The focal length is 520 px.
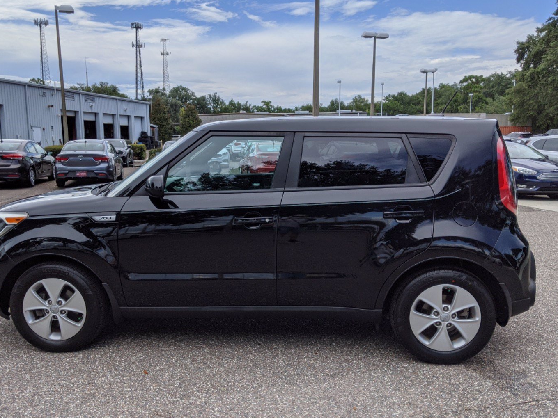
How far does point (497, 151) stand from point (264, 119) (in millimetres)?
1659

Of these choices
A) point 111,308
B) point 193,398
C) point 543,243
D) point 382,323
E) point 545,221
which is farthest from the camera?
point 545,221

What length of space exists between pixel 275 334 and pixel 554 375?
79.0 inches

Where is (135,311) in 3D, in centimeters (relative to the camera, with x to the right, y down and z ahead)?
(-106, 76, 380)

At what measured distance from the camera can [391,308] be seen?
375 centimetres

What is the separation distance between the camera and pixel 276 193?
371cm

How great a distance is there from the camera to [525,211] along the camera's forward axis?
1180 centimetres

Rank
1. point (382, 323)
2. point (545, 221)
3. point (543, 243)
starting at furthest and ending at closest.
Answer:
point (545, 221)
point (543, 243)
point (382, 323)

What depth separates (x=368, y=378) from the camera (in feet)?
11.5

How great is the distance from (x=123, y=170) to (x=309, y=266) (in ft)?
78.0

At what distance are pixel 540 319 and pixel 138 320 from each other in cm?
356

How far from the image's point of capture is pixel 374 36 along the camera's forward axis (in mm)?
26326

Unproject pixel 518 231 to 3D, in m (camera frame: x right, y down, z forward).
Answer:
(1.68, 0.16, 3.74)

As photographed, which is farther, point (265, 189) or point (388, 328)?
point (388, 328)

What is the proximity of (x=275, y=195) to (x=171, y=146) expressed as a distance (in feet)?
2.80

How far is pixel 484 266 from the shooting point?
3619mm

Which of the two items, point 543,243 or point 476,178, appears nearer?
point 476,178

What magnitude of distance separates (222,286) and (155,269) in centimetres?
50

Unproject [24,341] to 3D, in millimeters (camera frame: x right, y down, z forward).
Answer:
(-2013, 1050, 4054)

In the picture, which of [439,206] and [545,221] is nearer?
[439,206]

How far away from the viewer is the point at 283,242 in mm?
3667

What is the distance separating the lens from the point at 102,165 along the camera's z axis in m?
16.1

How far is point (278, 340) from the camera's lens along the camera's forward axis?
4128 millimetres
